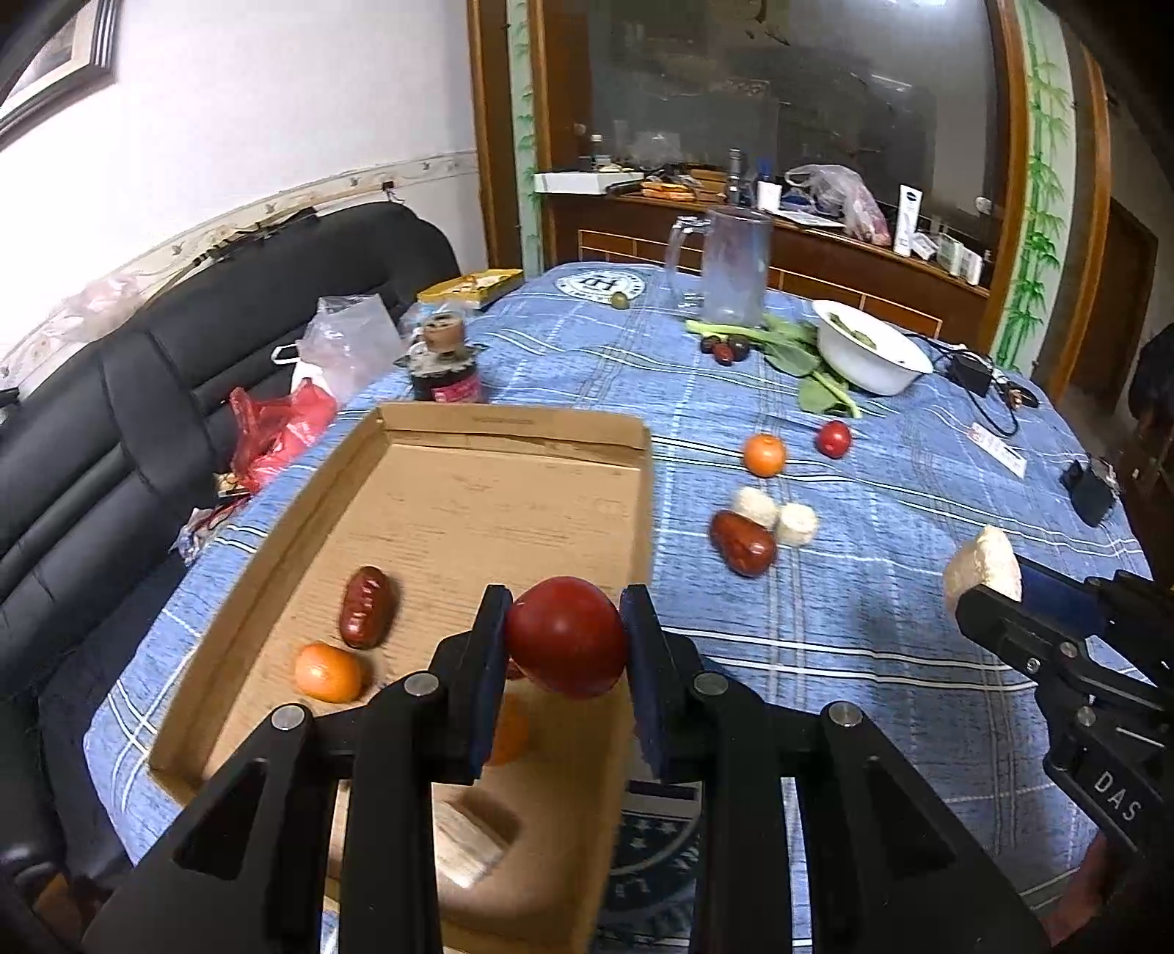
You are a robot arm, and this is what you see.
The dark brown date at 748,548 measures 3 cm across.
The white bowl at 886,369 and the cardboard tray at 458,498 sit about 40 cm from each other.
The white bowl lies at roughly 35 cm from the camera.
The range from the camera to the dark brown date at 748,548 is 23 cm.
